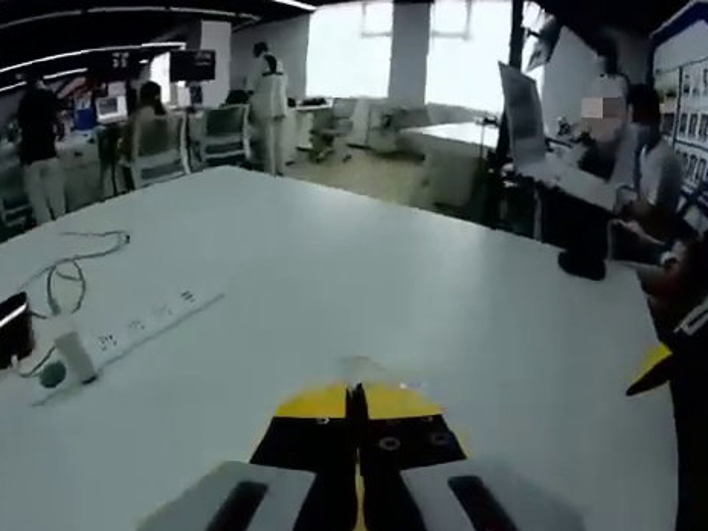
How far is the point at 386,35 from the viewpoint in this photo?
4011 millimetres

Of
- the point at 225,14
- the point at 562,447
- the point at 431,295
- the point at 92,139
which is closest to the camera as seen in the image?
the point at 562,447

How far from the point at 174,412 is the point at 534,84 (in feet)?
3.474

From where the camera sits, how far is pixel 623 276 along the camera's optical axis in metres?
0.450

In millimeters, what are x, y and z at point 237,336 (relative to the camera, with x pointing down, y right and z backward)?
(80, -127, -332)

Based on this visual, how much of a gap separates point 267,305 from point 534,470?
33.5 cm

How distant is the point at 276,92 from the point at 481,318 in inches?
131.66

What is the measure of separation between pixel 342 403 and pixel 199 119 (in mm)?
3246

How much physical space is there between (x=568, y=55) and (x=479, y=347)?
4416 millimetres

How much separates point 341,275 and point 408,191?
297.0cm

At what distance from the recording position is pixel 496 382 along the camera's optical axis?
0.938 ft

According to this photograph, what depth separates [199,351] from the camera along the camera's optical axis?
0.304 metres

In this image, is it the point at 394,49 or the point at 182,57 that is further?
the point at 394,49

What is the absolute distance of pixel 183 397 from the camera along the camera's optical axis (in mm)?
251

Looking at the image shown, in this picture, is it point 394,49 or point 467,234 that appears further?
point 394,49

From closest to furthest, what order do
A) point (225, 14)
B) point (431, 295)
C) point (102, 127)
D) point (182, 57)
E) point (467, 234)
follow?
point (431, 295) < point (467, 234) < point (102, 127) < point (182, 57) < point (225, 14)

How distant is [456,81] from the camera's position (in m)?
3.825

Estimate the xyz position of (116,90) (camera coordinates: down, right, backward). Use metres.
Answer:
(-1.622, -2.344, -2.162)

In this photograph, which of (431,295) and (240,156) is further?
(240,156)

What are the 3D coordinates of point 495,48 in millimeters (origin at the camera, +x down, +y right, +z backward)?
(-2901, 1942, -3342)

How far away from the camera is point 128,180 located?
1991 millimetres

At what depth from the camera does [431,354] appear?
323 millimetres

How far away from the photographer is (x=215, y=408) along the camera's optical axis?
24.9cm
